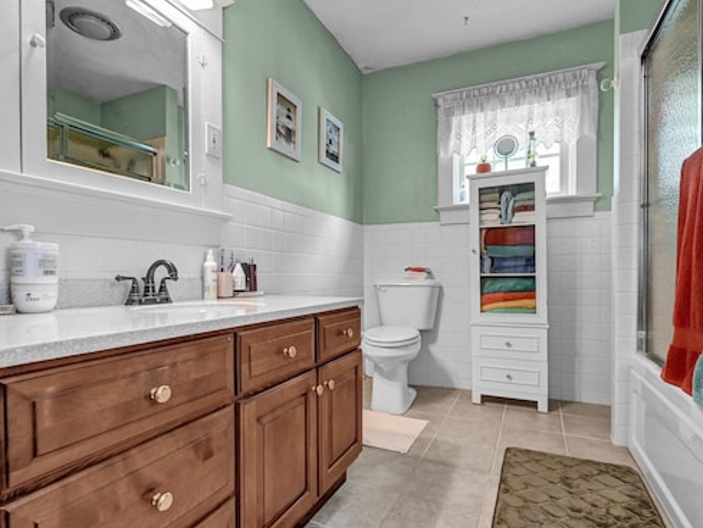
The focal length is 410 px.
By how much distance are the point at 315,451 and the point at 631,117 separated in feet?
7.34

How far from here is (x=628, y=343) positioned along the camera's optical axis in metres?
2.12

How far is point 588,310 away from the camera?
2.82 meters

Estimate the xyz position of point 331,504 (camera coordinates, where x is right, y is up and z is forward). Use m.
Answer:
(-0.08, -0.95, 1.56)

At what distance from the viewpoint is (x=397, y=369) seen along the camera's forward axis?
8.61ft

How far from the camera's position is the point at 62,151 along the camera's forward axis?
1185 millimetres

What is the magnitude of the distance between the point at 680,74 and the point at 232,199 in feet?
6.40

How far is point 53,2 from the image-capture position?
3.90ft

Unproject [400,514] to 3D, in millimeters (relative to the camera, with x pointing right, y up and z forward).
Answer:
(183, -948, 1503)

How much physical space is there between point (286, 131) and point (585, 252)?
2.14 m

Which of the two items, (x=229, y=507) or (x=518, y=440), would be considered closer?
(x=229, y=507)

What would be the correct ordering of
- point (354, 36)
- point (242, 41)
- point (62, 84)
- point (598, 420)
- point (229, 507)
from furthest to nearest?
point (354, 36) → point (598, 420) → point (242, 41) → point (62, 84) → point (229, 507)

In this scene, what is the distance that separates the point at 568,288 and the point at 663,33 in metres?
1.54

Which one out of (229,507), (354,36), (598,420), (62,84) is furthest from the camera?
(354,36)

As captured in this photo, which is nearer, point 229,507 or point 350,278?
point 229,507

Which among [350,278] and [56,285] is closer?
[56,285]

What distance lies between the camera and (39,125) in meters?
1.13

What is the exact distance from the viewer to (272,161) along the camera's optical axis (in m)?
2.23

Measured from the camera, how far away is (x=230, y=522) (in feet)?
3.19

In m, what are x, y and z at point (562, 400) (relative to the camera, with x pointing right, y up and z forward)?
(1.47, -0.96, 2.85)

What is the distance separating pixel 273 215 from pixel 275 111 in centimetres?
56

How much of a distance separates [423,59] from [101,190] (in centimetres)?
278

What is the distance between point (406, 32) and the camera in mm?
2905
